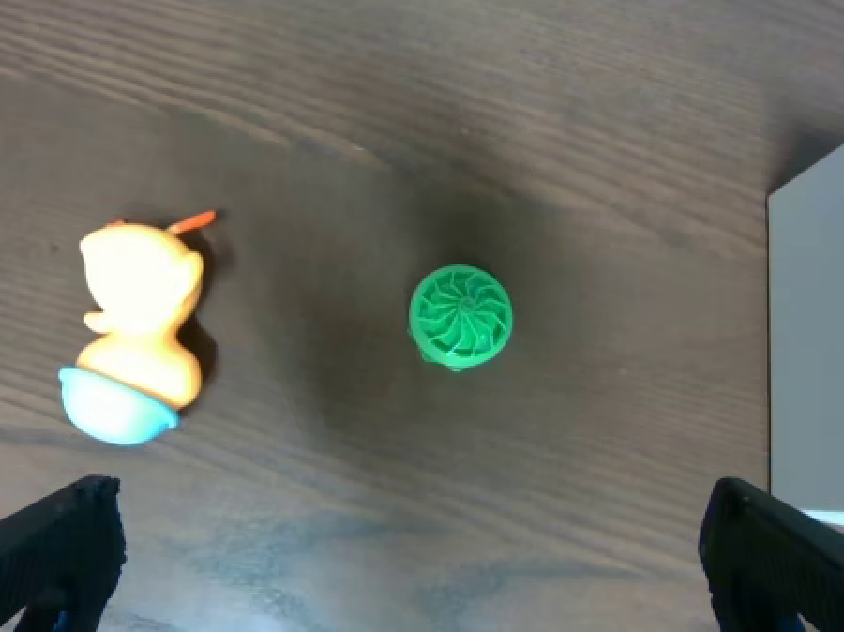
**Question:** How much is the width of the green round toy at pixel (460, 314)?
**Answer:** 5.0cm

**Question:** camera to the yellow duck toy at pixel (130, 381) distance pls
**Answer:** 26.1cm

